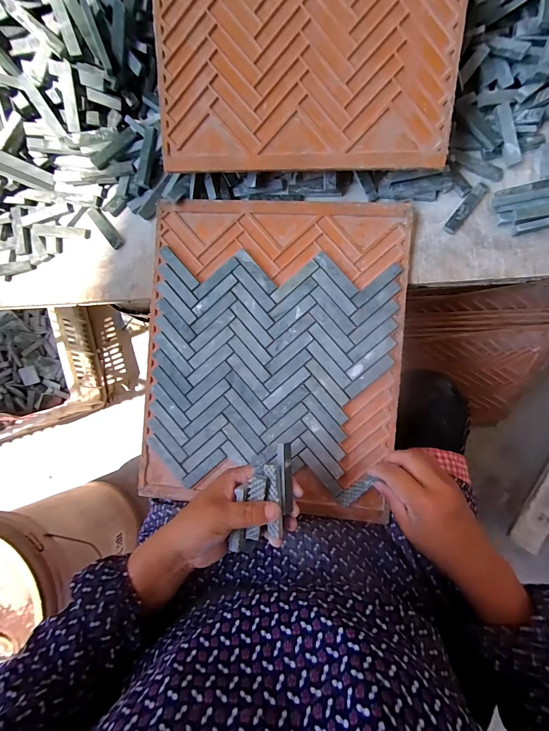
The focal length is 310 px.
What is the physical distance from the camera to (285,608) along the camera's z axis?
24.1 centimetres

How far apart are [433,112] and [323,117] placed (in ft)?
0.36

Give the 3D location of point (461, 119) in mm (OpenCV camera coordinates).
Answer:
(206, -270, 342)

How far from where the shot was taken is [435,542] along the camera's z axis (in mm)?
281

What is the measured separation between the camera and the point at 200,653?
21.9cm

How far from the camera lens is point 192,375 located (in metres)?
0.39

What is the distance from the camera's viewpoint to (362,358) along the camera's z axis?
359 millimetres

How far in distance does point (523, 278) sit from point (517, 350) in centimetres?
27.7

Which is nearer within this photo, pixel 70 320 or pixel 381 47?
pixel 381 47

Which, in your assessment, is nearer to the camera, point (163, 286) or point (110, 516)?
point (163, 286)

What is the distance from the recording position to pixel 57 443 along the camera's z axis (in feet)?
2.94

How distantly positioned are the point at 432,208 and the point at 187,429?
1.283 feet

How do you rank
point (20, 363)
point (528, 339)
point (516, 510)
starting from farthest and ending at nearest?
point (20, 363)
point (516, 510)
point (528, 339)

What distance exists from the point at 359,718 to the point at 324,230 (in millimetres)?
399

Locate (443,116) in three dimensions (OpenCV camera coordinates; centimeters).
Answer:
(16.9, -24.8, 31.1)

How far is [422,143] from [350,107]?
0.268 feet

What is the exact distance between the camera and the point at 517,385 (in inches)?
25.09

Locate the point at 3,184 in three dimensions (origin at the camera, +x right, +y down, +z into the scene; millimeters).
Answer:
(-328, -219, 378)

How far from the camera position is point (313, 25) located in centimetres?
29.9

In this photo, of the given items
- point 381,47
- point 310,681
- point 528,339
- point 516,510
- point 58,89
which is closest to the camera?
point 310,681

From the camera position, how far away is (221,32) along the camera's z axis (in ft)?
1.01

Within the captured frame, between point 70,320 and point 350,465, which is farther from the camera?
point 70,320

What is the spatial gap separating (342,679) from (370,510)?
0.620ft
